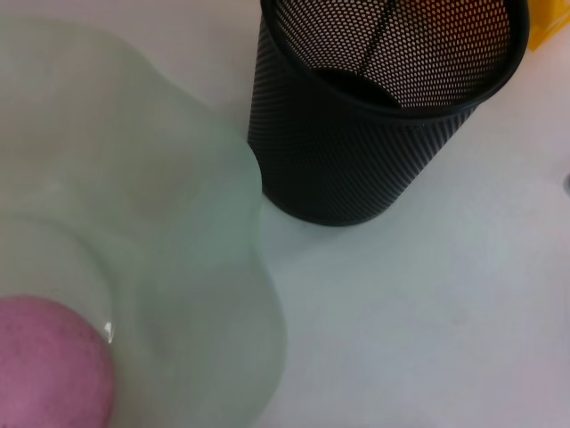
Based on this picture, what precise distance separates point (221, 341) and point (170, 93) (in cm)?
9.5

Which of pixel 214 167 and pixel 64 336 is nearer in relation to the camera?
pixel 64 336

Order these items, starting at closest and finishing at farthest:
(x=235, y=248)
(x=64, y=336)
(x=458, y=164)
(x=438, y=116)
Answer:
1. (x=438, y=116)
2. (x=64, y=336)
3. (x=235, y=248)
4. (x=458, y=164)

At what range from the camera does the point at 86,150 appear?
233mm

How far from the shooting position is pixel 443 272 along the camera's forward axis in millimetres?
249

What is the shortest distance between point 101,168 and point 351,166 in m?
0.11

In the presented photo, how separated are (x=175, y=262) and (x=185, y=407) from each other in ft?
0.19

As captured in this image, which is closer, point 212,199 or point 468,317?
point 212,199

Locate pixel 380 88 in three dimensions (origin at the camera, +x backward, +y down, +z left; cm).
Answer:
(-26.5, -6.2, -5.0)

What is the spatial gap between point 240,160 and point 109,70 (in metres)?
0.06

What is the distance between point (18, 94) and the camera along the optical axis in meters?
0.22

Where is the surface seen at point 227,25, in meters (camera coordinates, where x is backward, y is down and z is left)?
(-0.281, -0.098, 0.027)

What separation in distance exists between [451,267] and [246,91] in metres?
0.13

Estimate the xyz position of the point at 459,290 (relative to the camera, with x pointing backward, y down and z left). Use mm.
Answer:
(-247, 34, -82)

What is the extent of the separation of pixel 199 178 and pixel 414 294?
0.11 meters

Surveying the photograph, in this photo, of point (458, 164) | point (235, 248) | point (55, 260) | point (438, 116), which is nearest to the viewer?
point (438, 116)

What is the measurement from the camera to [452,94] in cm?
21.8

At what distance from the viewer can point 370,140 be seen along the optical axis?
0.17 metres

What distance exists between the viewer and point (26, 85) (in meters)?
0.22

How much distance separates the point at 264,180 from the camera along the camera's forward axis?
0.796ft

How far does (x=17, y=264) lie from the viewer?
0.756 ft

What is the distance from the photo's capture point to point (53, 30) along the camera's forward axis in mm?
208
